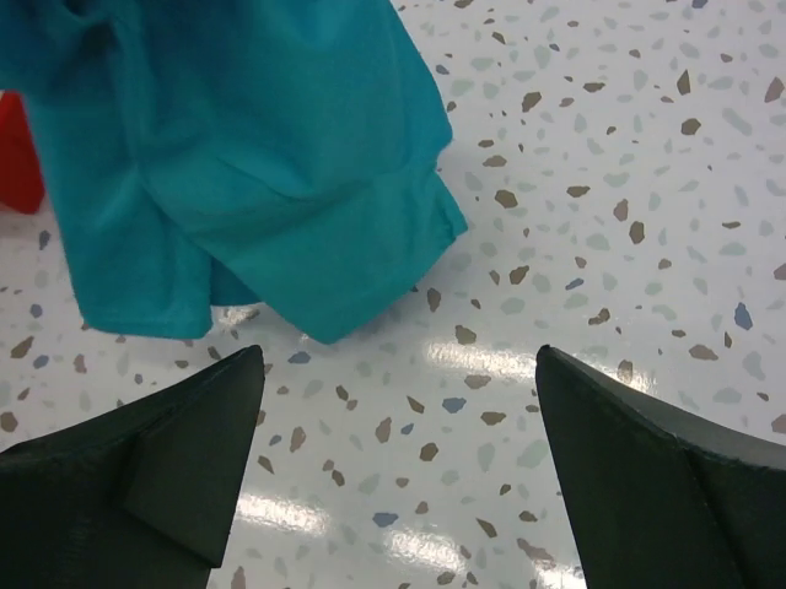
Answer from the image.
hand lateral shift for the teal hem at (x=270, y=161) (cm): left 7.0
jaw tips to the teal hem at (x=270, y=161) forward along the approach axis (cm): 14.3
